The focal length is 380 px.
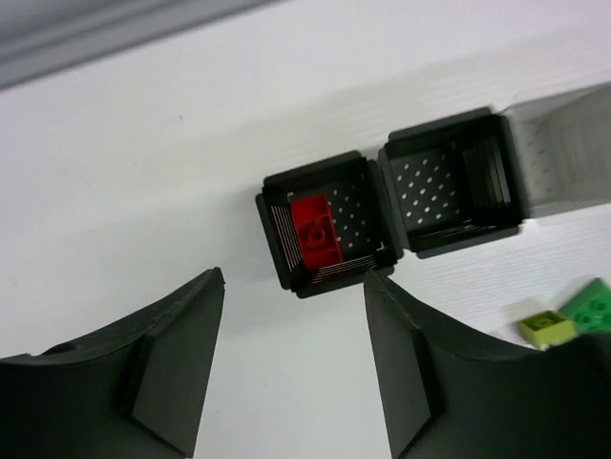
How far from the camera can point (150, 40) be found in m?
0.370

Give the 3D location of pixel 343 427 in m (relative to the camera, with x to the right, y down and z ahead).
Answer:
(0.033, 0.194, 0.364)

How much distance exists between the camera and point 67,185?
0.383 metres

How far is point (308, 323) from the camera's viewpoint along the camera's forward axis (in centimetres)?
36.4

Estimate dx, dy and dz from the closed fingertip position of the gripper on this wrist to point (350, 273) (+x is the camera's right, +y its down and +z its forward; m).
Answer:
(0.036, 0.012, 0.114)

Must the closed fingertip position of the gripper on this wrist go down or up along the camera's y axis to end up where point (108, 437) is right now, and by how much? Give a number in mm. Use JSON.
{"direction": "down", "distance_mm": 19}

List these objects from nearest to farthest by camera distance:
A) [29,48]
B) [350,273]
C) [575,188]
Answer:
[350,273], [575,188], [29,48]

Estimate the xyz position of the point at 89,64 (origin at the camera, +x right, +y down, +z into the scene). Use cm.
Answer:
(-22.2, -16.7, 37.4)

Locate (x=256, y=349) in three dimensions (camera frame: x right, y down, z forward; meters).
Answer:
(-0.052, 0.118, 0.370)

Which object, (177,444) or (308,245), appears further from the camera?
(308,245)

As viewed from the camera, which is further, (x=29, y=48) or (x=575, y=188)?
(x=29, y=48)

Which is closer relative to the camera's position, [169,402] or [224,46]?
[169,402]

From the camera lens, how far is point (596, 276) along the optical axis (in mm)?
335

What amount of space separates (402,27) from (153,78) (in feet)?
0.804

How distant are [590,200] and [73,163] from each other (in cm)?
46.9

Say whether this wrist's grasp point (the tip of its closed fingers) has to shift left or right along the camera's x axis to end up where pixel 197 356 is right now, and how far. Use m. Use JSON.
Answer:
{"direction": "left", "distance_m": 0.028}

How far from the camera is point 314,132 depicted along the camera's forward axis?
355 millimetres

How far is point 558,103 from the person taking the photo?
0.270 metres

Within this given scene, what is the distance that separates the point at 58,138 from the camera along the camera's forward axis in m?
0.382

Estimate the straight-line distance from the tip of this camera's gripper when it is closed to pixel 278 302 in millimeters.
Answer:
224

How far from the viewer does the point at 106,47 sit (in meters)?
0.377

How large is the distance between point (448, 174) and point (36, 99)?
41.9 centimetres

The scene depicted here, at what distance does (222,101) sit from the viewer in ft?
1.190

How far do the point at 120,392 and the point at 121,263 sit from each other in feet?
1.143

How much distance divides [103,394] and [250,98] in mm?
335

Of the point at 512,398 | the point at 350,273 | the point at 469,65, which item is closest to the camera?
the point at 512,398

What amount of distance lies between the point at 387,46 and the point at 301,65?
8.2cm
